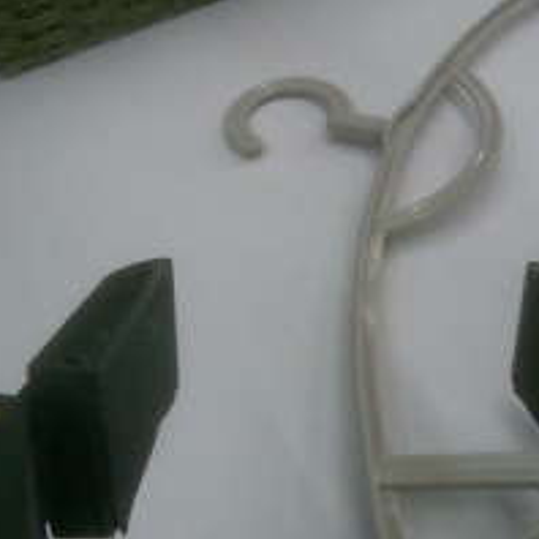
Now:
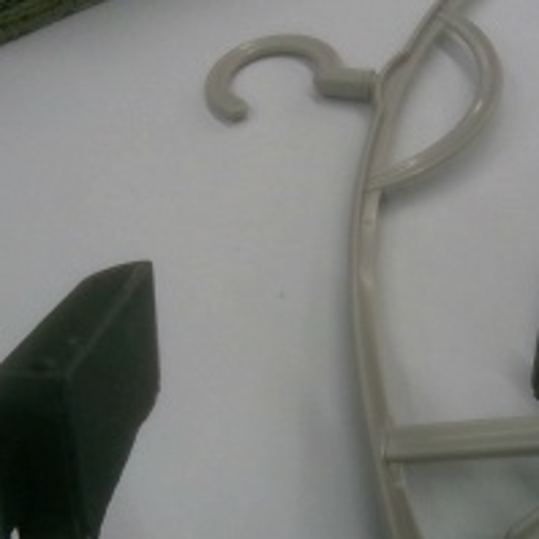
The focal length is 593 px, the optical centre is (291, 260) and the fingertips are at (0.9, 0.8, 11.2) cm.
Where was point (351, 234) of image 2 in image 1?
[356, 272]
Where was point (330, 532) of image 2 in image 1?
out of view
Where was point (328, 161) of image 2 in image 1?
[337, 202]
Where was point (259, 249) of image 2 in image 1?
[270, 281]
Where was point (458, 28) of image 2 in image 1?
[463, 82]
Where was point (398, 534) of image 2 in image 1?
out of view
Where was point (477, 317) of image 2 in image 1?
[470, 356]
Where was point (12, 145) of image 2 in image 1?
[38, 167]
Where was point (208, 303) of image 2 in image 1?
[219, 329]
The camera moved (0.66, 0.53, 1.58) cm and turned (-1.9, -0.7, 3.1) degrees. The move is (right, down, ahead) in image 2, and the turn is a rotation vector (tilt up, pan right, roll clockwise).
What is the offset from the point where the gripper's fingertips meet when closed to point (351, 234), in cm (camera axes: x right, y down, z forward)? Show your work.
Match in image 1: (356, 272)
Lens distortion: small
Corrected for the turn = (356, 272) rotated by (1.9, 0.7, -3.1) degrees = (363, 249)
Shift in y = 249 − 234 = 15 px
Pixels from centre = 249 − 260 = -11 px
Depth = (focal length × move down − pixels from centre × move ahead) / shift = (593 × 0.53 − (-11) × 1.58) / 15 = (314.29 − (-17.38)) / 15 = 331.67 / 15 = 22.1 cm
Right of the camera = (x − centre x) × depth / focal length = (351 − 291) × 22.1 / 593 = 2.2 cm
Down from the camera = (y − centre y) × depth / focal length = (234 − 260) × 22.1 / 593 = -1.0 cm
From the fingertips = (right, down, depth) − fingertips = (2.2, -1.0, 22.1) − (0.9, 0.8, 11.2) = (1.3, -1.8, 10.9) cm
If I closed now, would that point be between the fingertips? no
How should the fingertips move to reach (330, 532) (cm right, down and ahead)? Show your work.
Match in image 1: out of view, so can't triangulate
Depth ≈ 16.5 cm
Right of the camera = (x − centre x) × depth / focal length = (330 − 291) × 16.5 / 593 = 1.1 cm
Down from the camera = (y − centre y) × depth / focal length = (532 − 260) × 16.5 / 593 = 7.6 cm
From the fingertips = (right, down, depth) − fingertips = (1.1, 7.6, 16.5) − (0.9, 0.8, 11.2) = (0.2, 6.8, 5.3) cm
If I closed now, would that point be between the fingertips? no
